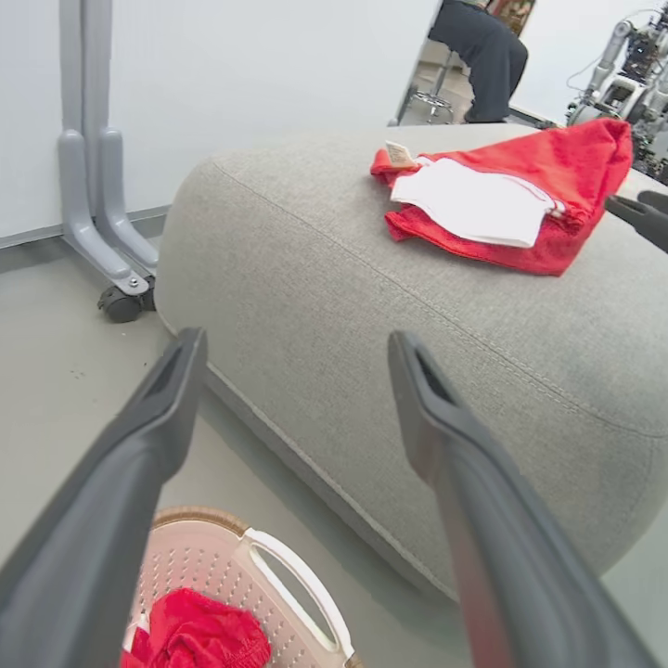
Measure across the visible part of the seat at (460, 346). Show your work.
Actual span ≈ 50.5 cm
Opposite edges: (241, 149), (653, 520)
Apparent span = √((653 - 241)² + (520 - 149)²) = 554 px
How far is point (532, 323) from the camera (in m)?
0.359
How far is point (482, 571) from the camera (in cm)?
6.2
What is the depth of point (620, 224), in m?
0.573
